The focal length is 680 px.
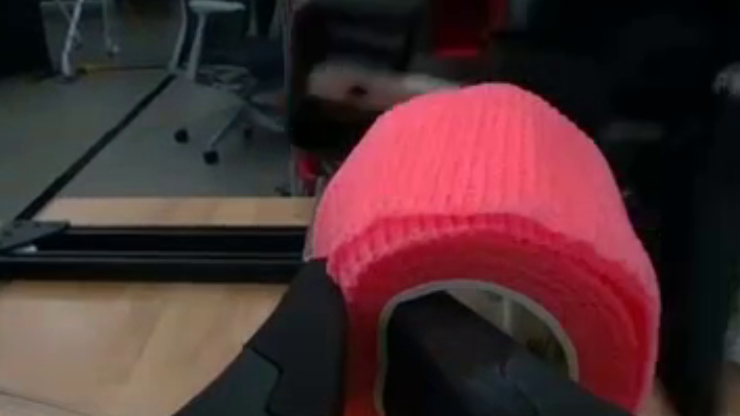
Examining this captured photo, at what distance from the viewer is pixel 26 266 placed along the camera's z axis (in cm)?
57.9

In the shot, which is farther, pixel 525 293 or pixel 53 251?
pixel 53 251

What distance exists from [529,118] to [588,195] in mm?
19

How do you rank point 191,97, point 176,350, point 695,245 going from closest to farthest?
point 695,245 < point 176,350 < point 191,97

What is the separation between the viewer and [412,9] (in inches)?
7.09

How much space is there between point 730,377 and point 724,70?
1.126ft

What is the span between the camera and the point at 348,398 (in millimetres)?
99

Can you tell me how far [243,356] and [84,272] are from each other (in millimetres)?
563

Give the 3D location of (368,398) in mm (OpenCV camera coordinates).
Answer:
(0, 27, 99)

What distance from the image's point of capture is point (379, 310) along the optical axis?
0.311ft

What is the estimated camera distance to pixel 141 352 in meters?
0.49

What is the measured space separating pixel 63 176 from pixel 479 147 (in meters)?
3.05

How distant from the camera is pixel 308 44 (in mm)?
184

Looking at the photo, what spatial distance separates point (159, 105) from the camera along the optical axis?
12.194ft

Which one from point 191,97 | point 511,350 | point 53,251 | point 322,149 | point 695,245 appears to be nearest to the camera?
point 511,350

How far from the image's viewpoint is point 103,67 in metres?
4.58

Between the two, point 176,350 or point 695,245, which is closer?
point 695,245

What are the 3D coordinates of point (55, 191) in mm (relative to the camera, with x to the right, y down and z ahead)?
(-1317, -68, 2706)

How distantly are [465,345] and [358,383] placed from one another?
2.6cm

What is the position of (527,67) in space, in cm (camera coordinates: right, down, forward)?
(4.1, -3.7, 18.0)

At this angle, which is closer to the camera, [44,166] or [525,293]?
[525,293]

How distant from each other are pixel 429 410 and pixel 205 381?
413mm

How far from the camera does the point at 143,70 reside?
15.082 ft
